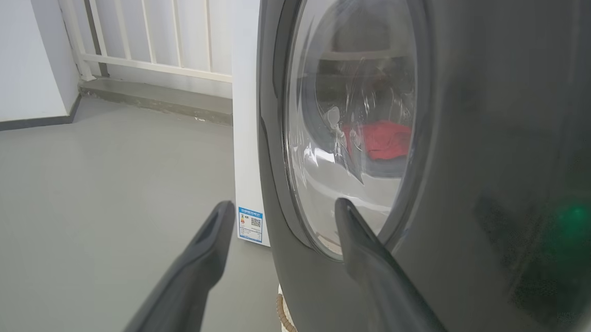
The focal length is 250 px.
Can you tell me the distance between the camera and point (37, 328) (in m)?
0.409

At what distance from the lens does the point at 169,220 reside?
67.7cm

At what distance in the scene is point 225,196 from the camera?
2.579 feet

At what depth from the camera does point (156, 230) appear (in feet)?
2.099

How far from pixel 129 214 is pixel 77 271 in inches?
7.31

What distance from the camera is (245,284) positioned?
565 mm

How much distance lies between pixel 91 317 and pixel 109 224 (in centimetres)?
25.0

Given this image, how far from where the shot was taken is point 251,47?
420 mm

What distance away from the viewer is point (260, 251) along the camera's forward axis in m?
0.649

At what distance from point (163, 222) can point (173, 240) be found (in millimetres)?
72

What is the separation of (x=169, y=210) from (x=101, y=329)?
1.070 ft

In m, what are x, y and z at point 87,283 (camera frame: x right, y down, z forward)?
(-0.441, 0.249, 0.495)

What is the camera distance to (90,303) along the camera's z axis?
0.464m

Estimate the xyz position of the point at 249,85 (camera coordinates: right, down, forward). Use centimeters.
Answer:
(-8.2, -14.4, 45.8)

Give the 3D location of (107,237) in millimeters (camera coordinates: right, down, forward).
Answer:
(-468, 177, 599)

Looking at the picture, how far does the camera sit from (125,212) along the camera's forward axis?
673 mm

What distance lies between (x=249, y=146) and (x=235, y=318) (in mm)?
361
